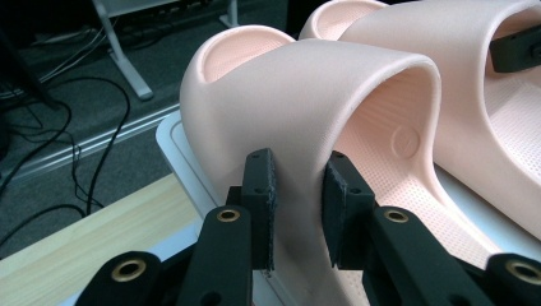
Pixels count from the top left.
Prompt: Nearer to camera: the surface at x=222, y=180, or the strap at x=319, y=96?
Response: The strap at x=319, y=96.

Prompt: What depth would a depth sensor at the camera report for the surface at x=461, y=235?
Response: 6.1 inches.

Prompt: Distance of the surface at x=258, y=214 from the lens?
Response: 3.0 inches.

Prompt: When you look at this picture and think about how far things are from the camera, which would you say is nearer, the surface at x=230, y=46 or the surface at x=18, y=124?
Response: The surface at x=230, y=46.

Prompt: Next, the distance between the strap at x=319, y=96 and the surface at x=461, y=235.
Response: 5.0 inches.

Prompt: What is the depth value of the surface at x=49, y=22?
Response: 62.5 inches.

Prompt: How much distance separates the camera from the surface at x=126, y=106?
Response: 52.9 inches.

